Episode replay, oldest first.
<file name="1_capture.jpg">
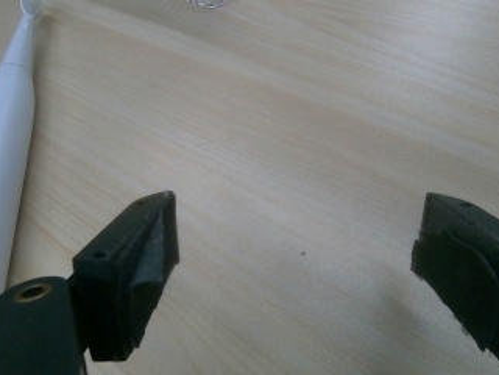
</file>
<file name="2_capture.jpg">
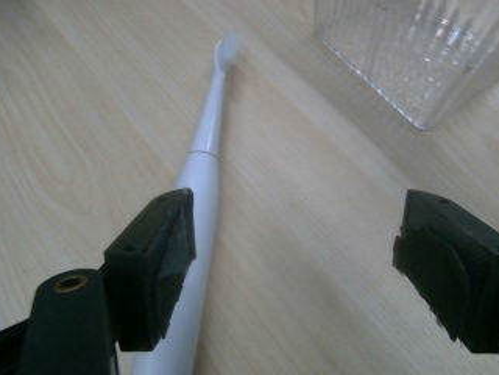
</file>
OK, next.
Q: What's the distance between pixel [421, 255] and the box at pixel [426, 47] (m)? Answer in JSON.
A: {"result_m": 0.101}
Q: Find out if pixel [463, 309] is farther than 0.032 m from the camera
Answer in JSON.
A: {"result": true}
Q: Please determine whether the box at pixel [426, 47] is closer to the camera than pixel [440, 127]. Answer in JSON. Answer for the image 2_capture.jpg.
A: {"result": true}
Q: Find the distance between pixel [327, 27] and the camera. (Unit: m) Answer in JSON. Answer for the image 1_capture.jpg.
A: {"result_m": 0.192}
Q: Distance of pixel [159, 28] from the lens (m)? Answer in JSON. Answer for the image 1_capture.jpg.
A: {"result_m": 0.215}
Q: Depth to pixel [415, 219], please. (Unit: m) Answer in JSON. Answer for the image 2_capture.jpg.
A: {"result_m": 0.091}
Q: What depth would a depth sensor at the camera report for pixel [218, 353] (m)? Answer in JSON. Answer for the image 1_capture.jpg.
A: {"result_m": 0.119}
